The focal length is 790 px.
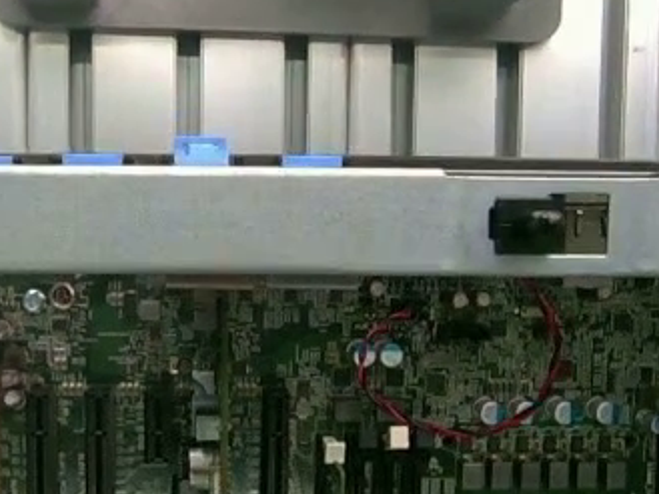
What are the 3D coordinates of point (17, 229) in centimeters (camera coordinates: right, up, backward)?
(-4.8, 0.3, -11.7)

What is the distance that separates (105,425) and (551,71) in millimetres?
211

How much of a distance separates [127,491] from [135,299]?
68 millimetres

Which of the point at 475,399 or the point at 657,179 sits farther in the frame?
the point at 475,399

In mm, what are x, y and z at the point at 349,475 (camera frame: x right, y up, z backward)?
(7, -80, -278)

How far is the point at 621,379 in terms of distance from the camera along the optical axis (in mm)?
298

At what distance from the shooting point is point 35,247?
118 mm

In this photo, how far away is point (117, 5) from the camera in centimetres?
27.9

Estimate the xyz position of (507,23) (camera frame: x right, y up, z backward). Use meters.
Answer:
(0.064, 0.082, -0.305)

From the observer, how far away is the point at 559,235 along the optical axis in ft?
0.439

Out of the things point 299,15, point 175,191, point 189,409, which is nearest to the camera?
point 175,191

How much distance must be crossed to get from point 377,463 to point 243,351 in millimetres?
61

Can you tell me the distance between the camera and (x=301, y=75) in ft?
0.982

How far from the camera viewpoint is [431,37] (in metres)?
0.302

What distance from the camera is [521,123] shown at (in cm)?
31.1

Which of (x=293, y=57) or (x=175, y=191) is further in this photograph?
(x=293, y=57)

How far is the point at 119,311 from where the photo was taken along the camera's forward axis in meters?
0.267

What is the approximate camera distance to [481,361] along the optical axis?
0.289 metres

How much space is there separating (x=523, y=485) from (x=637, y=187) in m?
0.179

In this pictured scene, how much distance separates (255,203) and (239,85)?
7.00 inches

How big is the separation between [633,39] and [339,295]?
15.1 centimetres

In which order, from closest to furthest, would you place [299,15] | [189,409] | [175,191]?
1. [175,191]
2. [189,409]
3. [299,15]
